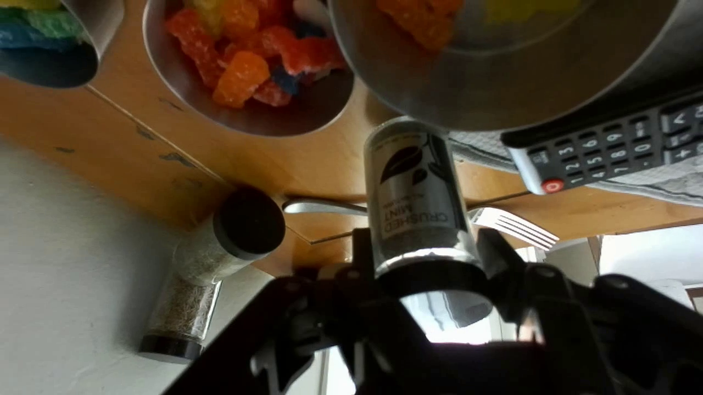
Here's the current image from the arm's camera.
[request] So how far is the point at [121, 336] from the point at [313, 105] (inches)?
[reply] about 9.4 in
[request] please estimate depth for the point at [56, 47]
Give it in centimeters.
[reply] about 16.1 cm
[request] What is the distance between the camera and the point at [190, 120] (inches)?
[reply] about 8.3 in
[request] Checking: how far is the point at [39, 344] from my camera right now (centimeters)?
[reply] about 25.1 cm
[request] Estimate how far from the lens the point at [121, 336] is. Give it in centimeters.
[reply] about 29.1 cm
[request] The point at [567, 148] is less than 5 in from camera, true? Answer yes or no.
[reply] no
